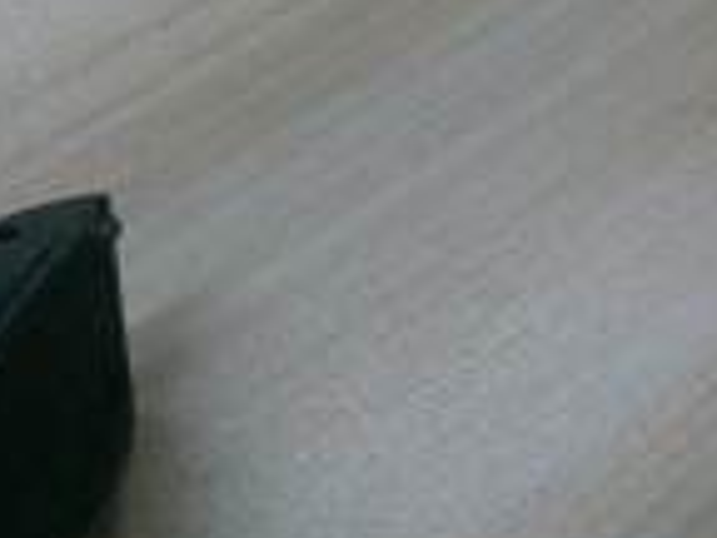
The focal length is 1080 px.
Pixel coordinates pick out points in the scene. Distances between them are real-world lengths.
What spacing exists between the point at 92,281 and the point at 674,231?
6.0 centimetres

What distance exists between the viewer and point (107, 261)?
0.087 meters

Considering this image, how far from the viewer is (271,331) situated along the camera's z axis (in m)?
0.111

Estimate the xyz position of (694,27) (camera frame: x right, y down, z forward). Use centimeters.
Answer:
(3.9, -2.8, 12.1)

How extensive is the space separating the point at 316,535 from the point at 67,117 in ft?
0.178

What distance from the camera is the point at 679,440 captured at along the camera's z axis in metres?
0.102

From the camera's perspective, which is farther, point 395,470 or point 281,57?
point 281,57

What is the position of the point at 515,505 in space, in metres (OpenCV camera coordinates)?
(0.015, 0.022, 0.101)

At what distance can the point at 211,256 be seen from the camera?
0.376ft

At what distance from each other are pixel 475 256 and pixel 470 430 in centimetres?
1.8

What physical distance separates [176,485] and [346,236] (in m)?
0.030

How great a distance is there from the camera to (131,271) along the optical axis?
115 millimetres

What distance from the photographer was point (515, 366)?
0.350ft

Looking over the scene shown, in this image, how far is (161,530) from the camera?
0.104 meters

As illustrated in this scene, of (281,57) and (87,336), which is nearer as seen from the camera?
(87,336)

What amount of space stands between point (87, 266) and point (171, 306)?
0.097 ft

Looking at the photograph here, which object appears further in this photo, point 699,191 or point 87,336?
point 699,191

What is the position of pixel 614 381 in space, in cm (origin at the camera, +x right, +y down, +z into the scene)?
(2.5, 1.1, 10.5)

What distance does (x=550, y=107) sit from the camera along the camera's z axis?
118 mm

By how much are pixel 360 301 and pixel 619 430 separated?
2.9 centimetres

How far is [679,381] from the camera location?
104 millimetres
